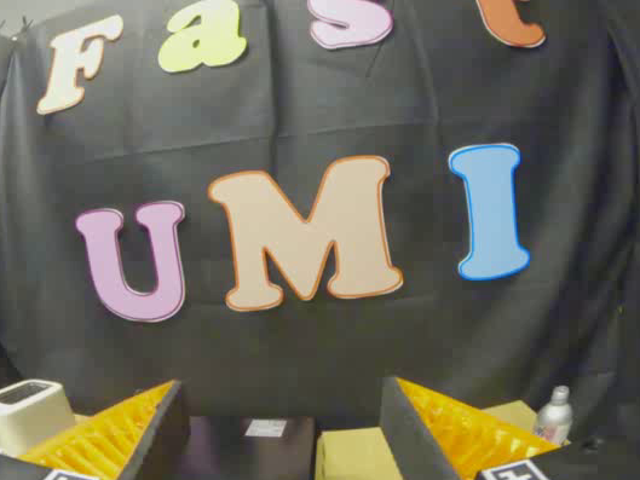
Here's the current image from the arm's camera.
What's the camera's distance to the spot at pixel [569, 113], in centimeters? 70.2
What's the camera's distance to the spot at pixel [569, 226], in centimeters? 70.6
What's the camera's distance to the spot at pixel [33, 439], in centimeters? 51.2
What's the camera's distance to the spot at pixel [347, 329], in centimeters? 75.9
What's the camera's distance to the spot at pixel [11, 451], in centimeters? 45.9
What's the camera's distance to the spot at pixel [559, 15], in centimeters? 69.0
